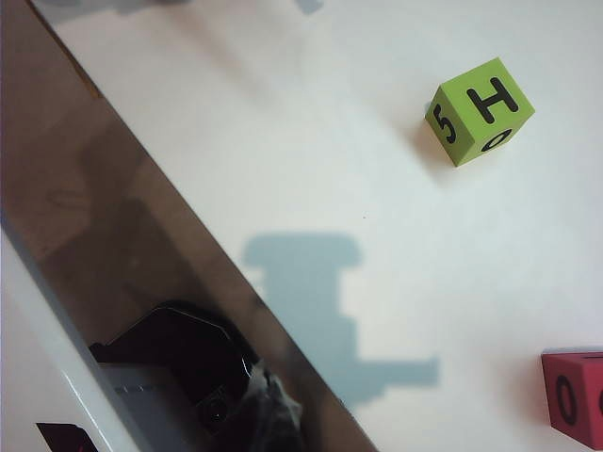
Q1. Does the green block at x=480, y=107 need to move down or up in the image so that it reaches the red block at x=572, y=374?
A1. Down

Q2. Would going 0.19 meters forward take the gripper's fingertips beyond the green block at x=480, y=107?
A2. Nope

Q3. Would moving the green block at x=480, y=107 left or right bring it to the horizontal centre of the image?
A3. Left

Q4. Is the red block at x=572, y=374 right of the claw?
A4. Yep

